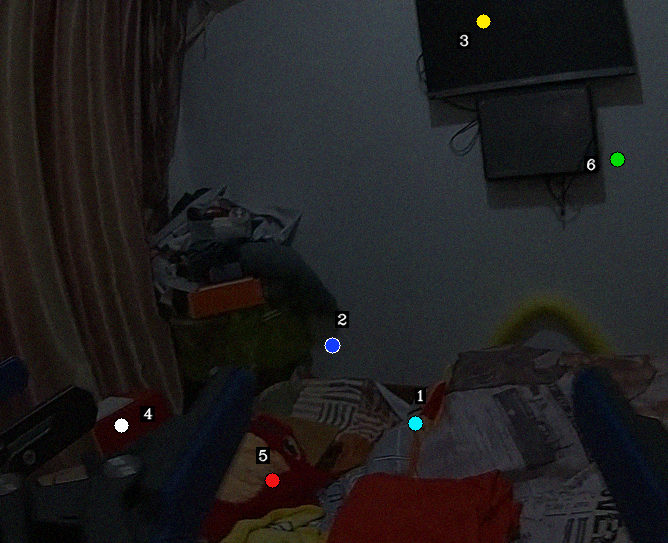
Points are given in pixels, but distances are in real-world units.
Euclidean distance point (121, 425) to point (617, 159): 1704 millimetres
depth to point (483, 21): 1320 millimetres
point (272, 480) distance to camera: 709 millimetres
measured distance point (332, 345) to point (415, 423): 1237 millimetres
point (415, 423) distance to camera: 785 millimetres
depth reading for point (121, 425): 1099 millimetres
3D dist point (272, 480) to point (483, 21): 1470 millimetres
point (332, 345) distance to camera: 2012 millimetres
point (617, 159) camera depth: 1249 millimetres
